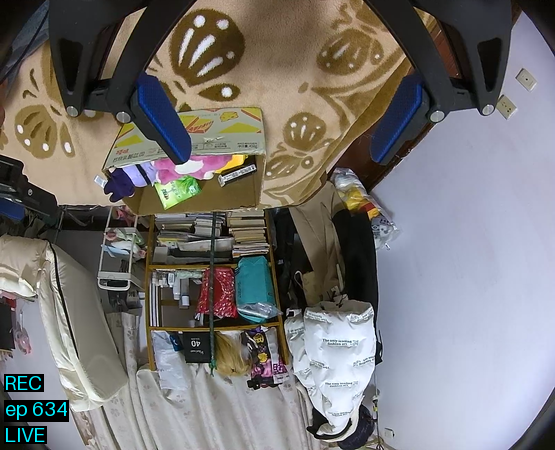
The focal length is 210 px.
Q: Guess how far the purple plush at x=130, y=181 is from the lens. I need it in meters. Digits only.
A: 0.257
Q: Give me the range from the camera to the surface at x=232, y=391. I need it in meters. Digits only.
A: 0.941
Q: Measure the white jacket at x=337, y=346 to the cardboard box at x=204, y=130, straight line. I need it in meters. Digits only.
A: 0.773
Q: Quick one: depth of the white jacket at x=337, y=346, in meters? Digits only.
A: 0.671
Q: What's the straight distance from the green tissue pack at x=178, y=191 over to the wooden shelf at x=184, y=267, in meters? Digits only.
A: 0.790
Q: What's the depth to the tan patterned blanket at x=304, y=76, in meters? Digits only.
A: 0.278
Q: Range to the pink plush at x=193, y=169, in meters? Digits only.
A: 0.288
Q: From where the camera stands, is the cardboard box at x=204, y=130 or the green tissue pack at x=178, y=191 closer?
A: cardboard box
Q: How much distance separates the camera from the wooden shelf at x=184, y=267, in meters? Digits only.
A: 1.012
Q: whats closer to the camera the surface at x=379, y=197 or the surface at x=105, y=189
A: surface at x=105, y=189
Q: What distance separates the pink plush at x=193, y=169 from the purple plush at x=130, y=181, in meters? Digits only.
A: 0.104
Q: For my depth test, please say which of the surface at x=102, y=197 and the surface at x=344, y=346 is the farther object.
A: surface at x=344, y=346
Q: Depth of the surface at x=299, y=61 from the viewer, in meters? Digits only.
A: 0.248
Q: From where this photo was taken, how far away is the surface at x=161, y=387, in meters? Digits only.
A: 0.740
